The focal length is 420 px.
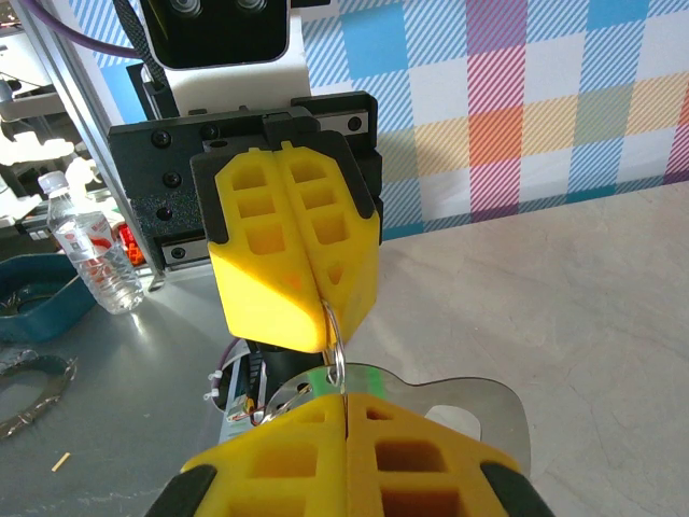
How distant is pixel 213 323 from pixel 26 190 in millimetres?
897

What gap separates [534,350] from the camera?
1.522 ft

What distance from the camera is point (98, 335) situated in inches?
24.93

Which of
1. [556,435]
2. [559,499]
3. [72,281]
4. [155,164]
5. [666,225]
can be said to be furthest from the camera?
[72,281]

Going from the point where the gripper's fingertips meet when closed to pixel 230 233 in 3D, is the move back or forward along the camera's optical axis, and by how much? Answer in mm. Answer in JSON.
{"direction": "forward", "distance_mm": 22}

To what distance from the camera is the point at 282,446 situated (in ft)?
0.23

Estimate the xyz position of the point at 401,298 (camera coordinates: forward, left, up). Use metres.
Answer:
(0.581, -0.084, -0.053)

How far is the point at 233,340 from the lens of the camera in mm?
551

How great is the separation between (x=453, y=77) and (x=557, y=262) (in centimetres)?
31.1

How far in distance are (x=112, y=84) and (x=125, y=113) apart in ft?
0.14

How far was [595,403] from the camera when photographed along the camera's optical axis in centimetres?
39.9

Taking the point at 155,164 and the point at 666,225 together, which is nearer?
the point at 155,164

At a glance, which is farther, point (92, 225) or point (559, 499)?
point (92, 225)

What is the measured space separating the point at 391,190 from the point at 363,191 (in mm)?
607

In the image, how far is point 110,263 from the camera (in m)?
0.63

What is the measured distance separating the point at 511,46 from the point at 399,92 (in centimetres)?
17.3

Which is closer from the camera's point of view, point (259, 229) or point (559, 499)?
point (259, 229)

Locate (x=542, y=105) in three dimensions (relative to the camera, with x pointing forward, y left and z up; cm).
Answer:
(66.5, -32.1, 24.6)

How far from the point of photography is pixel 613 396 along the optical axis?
0.40 meters

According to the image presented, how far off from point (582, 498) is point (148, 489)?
0.39 m

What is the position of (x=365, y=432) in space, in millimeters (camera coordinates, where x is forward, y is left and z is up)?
(73, -4, -30)

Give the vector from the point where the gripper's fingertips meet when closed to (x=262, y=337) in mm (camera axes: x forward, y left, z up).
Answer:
(28, 24, 13)

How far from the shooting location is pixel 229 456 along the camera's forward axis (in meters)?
0.07

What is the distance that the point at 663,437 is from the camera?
36.1 centimetres

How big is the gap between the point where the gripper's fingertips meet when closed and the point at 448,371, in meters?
0.40

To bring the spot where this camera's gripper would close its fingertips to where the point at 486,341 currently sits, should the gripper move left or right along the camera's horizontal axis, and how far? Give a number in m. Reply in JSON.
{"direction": "right", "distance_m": 0.168}

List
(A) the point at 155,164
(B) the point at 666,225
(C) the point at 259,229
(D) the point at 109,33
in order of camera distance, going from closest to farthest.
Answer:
(C) the point at 259,229, (A) the point at 155,164, (D) the point at 109,33, (B) the point at 666,225
